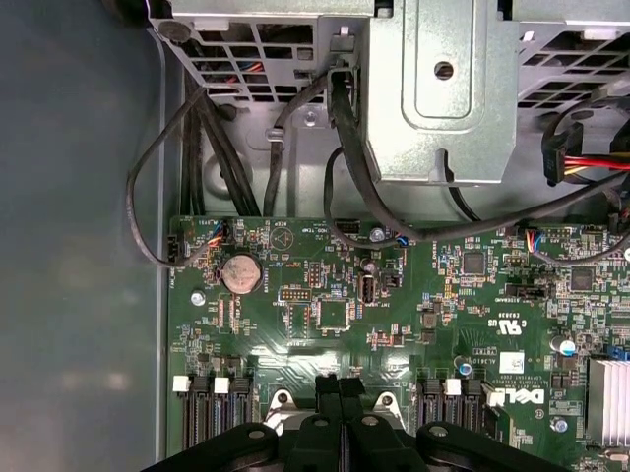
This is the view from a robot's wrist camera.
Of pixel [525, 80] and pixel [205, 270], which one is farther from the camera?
pixel [205, 270]

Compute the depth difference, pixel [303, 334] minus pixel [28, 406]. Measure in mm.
about 98 mm

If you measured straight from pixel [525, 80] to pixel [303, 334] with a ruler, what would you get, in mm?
about 162 mm

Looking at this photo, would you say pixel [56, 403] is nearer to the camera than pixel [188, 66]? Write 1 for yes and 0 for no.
1

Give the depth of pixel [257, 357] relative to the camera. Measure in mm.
about 209 mm

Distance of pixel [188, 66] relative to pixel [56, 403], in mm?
about 138 mm

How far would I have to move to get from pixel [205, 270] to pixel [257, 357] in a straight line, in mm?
about 54 mm

